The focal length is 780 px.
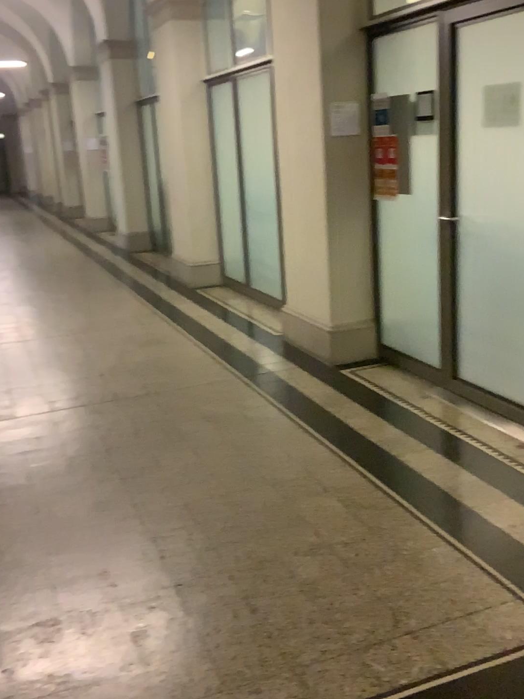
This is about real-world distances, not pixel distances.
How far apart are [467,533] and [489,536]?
0.08 m

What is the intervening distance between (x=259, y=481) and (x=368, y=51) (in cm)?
281

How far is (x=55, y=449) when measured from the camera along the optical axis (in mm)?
4070

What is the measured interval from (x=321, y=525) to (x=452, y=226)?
188 cm

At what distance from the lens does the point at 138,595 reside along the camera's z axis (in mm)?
2745

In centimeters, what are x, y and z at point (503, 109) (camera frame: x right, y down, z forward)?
(117, -115, 367)

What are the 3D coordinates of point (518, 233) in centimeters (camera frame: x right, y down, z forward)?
(124, -56, 371)

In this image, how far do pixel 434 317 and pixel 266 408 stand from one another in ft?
3.62

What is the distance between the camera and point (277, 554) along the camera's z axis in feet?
9.70

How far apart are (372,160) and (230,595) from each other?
9.94 feet

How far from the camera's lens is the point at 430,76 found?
13.5 feet

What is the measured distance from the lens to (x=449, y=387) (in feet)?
14.7

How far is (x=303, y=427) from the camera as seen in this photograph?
165 inches

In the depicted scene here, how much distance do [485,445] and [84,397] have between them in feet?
7.93

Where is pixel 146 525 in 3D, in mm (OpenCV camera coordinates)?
(-471, 715, 3226)

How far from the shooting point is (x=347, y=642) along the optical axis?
2.43 meters

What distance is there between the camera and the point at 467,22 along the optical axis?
3786 mm

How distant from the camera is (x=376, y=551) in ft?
9.65
